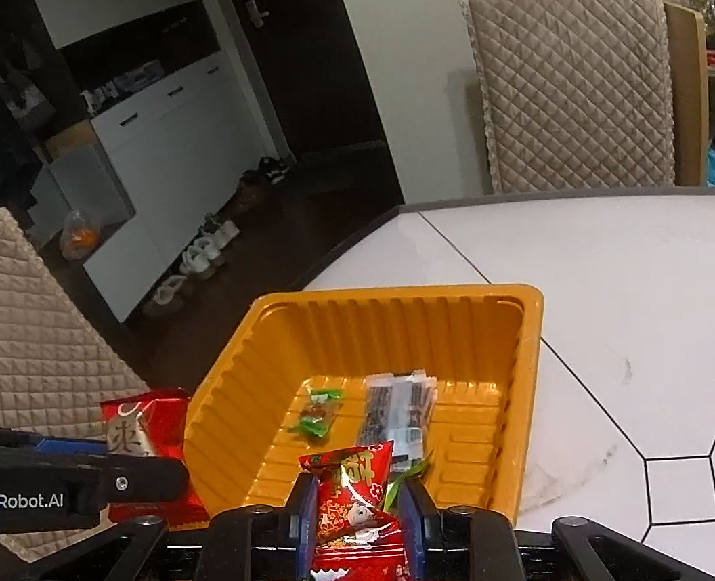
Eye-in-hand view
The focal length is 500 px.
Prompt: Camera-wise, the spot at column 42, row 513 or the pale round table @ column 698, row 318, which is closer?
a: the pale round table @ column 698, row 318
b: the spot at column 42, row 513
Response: b: the spot at column 42, row 513

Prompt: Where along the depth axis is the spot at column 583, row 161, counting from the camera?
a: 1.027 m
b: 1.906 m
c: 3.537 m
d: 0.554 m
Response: a: 1.027 m

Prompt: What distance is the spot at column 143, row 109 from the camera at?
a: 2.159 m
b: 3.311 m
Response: a: 2.159 m

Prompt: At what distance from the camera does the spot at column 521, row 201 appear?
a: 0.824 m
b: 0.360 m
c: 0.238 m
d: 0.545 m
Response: d: 0.545 m

